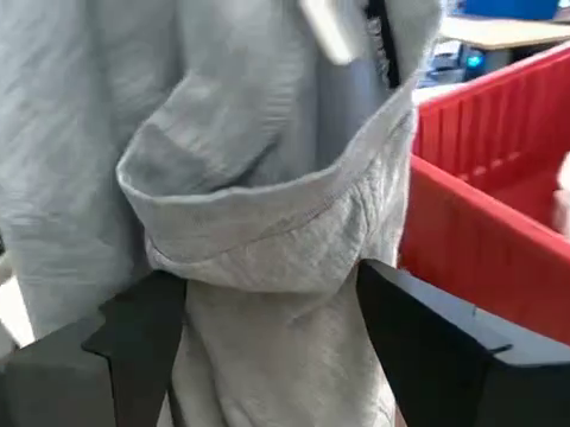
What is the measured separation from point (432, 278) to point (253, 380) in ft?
1.50

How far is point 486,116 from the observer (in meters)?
0.58

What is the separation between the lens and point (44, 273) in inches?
3.18

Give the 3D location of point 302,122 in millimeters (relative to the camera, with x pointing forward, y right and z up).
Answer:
(83, 3, 19)

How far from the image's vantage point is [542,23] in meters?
2.97

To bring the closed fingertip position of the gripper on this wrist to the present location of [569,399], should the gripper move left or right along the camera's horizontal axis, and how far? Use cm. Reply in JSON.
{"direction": "right", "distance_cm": 3.5}

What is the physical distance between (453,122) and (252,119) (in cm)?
54.5

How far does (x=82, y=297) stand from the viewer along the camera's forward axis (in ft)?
0.27

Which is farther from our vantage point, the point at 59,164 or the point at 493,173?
the point at 493,173

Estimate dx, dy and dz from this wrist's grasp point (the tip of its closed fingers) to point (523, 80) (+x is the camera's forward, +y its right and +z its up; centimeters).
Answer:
(46.4, 33.3, 20.6)

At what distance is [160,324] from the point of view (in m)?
0.08

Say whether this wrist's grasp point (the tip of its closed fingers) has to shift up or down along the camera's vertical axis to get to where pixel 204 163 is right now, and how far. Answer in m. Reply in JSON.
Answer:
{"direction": "up", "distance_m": 0.029}

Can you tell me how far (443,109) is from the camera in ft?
1.76

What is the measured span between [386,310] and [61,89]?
86mm

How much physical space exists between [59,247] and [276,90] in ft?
0.19

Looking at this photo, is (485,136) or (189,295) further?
(485,136)

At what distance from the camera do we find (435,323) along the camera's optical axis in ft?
0.25

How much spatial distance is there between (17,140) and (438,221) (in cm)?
43.2

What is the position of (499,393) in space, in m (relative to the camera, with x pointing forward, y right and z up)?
(0.060, 0.032, -0.027)

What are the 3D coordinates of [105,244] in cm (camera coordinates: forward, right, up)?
(8.2, -4.0, -0.7)

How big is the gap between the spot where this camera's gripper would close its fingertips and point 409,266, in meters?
0.49

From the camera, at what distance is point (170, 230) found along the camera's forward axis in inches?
3.13

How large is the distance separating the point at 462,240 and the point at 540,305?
0.09m

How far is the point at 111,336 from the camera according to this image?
0.200 ft

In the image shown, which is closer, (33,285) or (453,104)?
(33,285)
